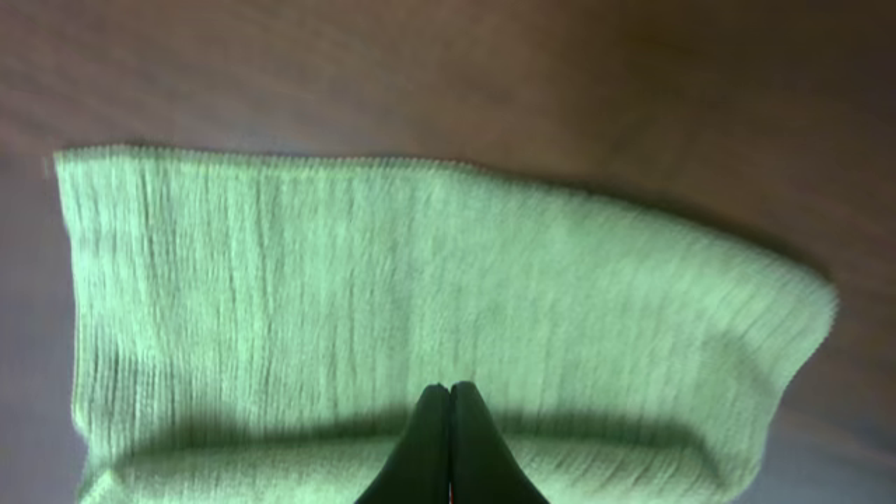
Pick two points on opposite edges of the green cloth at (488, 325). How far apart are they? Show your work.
True size ≈ 31.9 cm
Edge pixels: (77, 325), (829, 325)
Size in the image = 829 - 77 = 752 px
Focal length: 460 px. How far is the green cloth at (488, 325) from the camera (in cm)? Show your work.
Depth = focal length * true size / size in the image = 460 * 31.9 / 752 = 19.5 cm
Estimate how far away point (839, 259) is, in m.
0.181
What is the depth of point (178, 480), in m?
0.193
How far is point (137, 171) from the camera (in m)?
0.176
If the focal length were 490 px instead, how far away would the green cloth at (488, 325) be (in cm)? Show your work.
Depth = focal length * true size / size in the image = 490 * 31.9 / 752 = 20.8 cm
